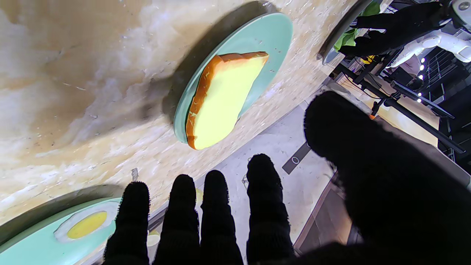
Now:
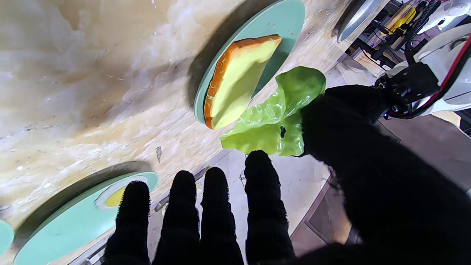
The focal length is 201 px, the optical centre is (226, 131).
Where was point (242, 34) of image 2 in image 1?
[227, 48]
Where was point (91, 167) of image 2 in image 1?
[47, 193]
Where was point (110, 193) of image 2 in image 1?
[73, 222]
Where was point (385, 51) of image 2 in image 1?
[365, 76]
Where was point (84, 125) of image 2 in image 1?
[34, 143]
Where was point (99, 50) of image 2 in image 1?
[51, 52]
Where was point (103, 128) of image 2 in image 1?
[61, 147]
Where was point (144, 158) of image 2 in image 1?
[117, 181]
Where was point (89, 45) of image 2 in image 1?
[36, 44]
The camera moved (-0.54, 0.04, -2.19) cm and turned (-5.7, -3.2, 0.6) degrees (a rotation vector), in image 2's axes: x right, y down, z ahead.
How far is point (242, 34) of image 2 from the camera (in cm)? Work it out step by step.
Same point in image 1: (227, 48)
Lens distortion: small
With the camera's turn undone = (227, 48) rotated by (5.7, 3.2, -0.6) degrees = (238, 23)
Disparity in y = 23 - 34 = -11 px
Pixels from centre = 23 - 131 = -108 px
Depth = (focal length × move down - pixels from centre × move ahead) / disparity = (201 × 0.04 - (-108) × (-2.19)) / (-11) = (8.04 - 236.52) / (-11) = -228.48 / (-11) = 20.8 cm
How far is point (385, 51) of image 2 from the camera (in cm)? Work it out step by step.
Same point in image 1: (365, 76)
Lens distortion: small
With the camera's turn undone = (365, 76) rotated by (5.7, 3.2, -0.6) degrees = (387, 49)
Disparity in x = 387 - 385 = 2 px, too small to triangulate
Depth by eye ≈ 120.1 cm
